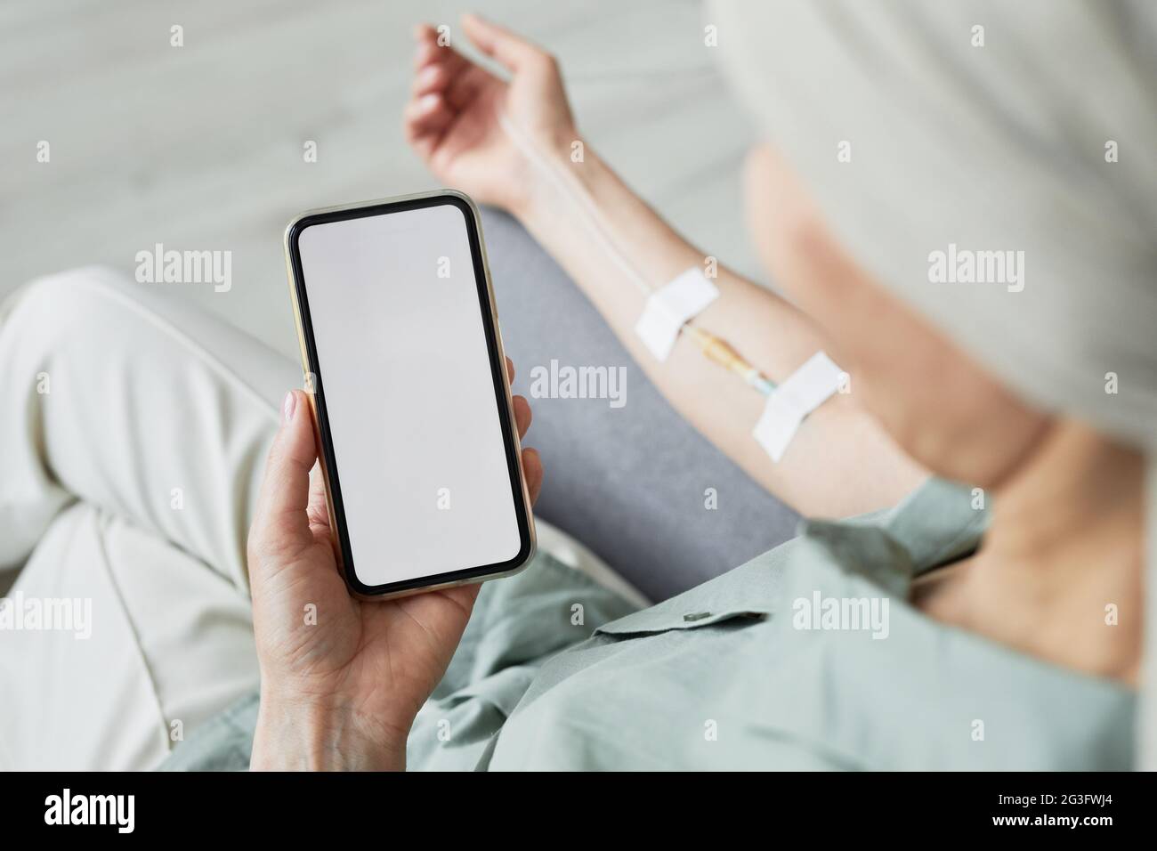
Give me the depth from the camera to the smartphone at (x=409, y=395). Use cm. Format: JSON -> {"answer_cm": 58.3}
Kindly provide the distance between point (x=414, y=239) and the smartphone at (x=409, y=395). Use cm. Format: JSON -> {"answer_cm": 6.1}
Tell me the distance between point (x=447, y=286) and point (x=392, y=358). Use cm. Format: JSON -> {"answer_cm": 3.6}
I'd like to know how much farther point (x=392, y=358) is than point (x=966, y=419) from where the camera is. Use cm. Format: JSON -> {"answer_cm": 17.2}
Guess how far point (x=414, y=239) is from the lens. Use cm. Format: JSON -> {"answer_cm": 58.6}
